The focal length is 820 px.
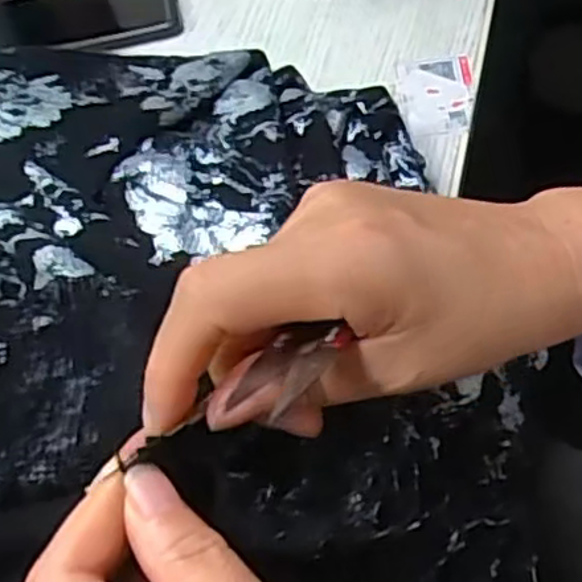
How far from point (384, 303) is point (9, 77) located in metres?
0.27

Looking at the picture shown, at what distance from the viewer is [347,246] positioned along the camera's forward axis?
0.20m

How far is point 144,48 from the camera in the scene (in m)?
0.56

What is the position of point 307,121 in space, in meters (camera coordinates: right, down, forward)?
(0.009, -0.082, 0.394)

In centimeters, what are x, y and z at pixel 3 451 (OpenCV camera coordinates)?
(-7.9, 4.5, 24.3)

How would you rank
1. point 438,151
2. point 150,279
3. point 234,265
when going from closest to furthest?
point 234,265
point 150,279
point 438,151

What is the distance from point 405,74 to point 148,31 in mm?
176

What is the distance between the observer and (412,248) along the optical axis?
21.0 cm

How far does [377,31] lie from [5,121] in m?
0.26

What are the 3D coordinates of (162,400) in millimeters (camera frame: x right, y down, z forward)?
(-32, 27, 215)

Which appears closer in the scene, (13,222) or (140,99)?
(13,222)

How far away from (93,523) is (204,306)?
0.06m

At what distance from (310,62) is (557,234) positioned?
12.63 inches

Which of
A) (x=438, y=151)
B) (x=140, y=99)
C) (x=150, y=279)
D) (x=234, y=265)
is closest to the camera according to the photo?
(x=234, y=265)

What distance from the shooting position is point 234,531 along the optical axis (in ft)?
0.74

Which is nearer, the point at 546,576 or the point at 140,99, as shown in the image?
the point at 140,99

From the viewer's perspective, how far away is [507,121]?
3.388 feet

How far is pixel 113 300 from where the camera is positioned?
10.42 inches

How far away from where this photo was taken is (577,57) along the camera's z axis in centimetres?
110.0

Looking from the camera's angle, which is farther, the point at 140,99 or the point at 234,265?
the point at 140,99

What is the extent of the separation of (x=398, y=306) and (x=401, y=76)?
1.081 feet

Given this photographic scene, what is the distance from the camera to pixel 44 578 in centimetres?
19.8

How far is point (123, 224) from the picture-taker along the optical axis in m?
0.32
